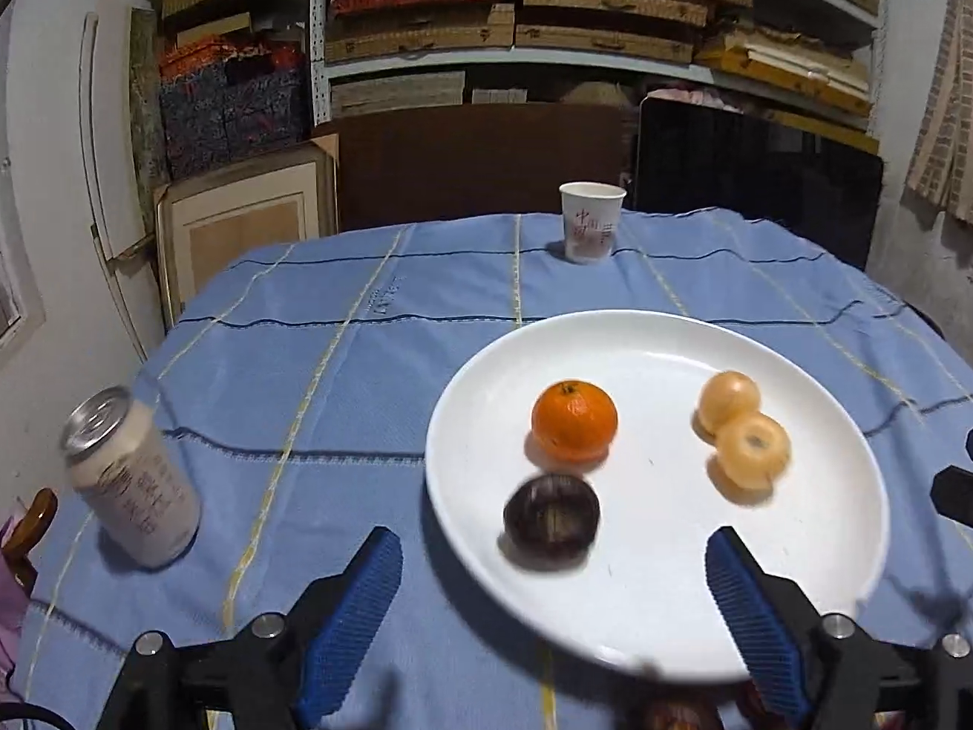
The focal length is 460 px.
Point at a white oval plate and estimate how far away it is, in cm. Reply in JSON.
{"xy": [639, 607], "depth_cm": 18.7}
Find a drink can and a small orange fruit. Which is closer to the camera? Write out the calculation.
Drink can: pixel (165, 497), depth ≈ 17.3 cm
Small orange fruit: pixel (573, 423), depth ≈ 23.1 cm
Depths: 17.3 < 23.1
Answer: drink can
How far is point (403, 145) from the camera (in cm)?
106.3
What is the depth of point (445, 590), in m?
0.198
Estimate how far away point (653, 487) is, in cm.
24.2
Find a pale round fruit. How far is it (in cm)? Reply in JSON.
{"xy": [729, 396], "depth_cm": 25.4}
